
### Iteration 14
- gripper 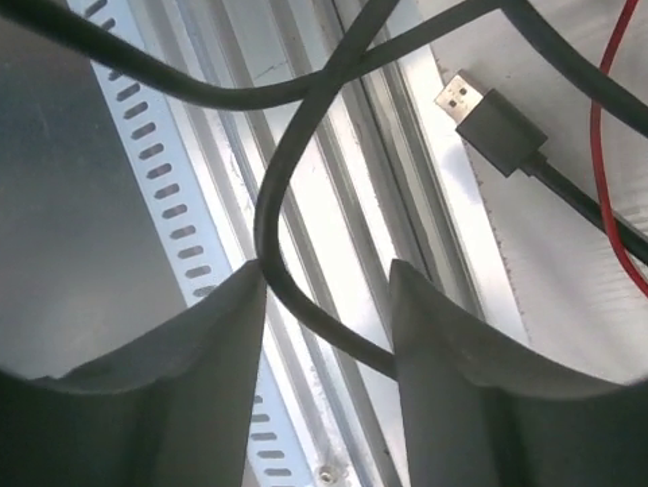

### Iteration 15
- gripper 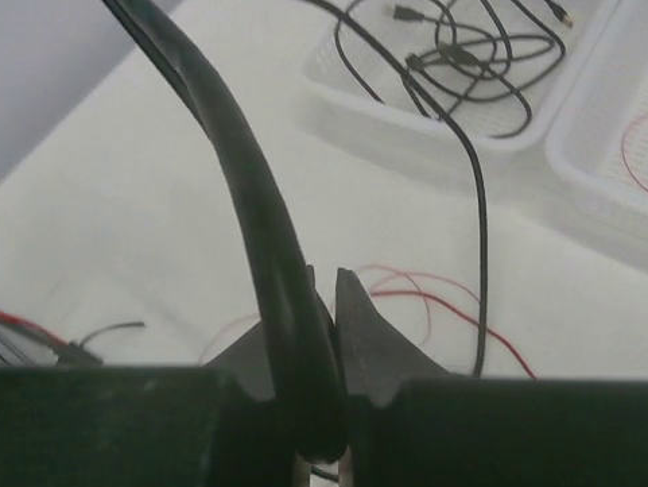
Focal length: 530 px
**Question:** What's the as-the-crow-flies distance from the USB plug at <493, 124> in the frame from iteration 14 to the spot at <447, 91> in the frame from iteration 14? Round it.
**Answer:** 2 centimetres.

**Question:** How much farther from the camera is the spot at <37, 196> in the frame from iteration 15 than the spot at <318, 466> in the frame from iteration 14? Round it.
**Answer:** 41 centimetres.


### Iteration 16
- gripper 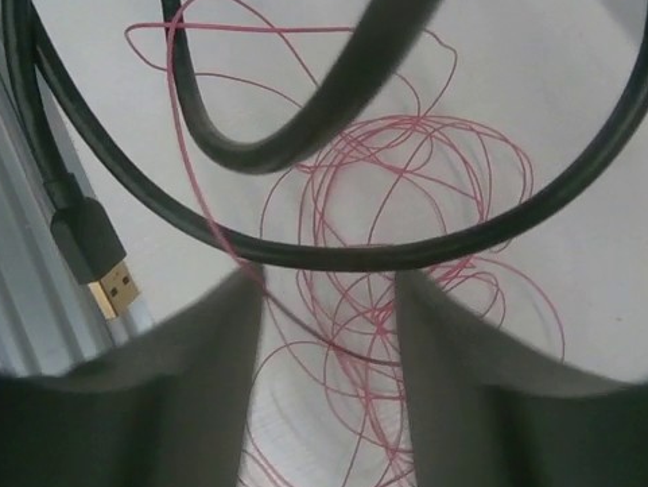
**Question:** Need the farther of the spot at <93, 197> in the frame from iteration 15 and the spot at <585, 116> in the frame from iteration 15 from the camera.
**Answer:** The spot at <93, 197> in the frame from iteration 15.

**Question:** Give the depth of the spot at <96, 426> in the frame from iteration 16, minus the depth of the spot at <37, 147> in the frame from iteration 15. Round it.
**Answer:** -69 centimetres.


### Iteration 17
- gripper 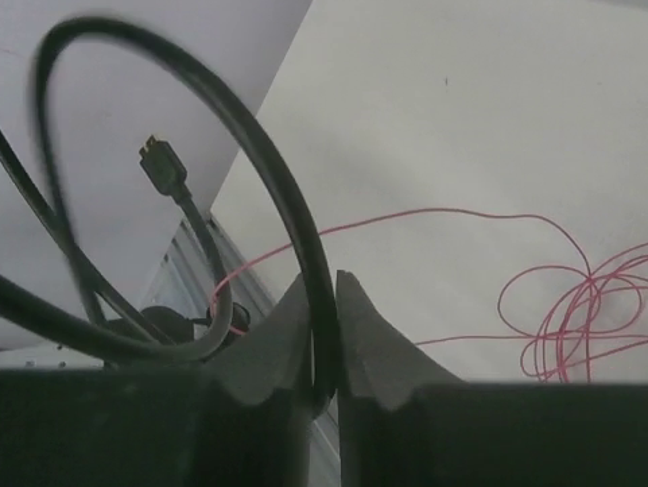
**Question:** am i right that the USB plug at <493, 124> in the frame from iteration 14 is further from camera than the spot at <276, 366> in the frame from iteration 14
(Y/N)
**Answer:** N.

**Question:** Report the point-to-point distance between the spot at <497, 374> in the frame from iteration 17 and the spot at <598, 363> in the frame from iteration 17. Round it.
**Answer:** 7 centimetres.

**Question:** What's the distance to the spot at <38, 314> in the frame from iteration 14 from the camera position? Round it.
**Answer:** 35 centimetres.

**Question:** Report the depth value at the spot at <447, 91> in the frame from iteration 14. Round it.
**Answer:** 20 centimetres.

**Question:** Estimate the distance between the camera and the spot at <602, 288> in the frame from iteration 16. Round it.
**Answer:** 33 centimetres.

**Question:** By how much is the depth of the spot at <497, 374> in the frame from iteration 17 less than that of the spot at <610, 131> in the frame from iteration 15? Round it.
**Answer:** 18 centimetres.

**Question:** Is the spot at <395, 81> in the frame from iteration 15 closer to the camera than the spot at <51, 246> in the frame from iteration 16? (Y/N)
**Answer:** N.

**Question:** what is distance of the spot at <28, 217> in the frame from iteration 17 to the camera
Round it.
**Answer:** 69 centimetres.

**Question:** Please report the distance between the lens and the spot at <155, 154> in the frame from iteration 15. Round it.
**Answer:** 67 centimetres.

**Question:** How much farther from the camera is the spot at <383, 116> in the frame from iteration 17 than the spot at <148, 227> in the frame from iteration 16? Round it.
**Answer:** 15 centimetres.

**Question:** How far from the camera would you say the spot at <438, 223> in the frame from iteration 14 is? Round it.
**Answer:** 21 centimetres.

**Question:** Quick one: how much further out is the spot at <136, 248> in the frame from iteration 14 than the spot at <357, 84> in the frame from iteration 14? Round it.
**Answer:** 8 centimetres.

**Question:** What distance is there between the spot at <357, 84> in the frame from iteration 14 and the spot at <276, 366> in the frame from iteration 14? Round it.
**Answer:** 14 centimetres.

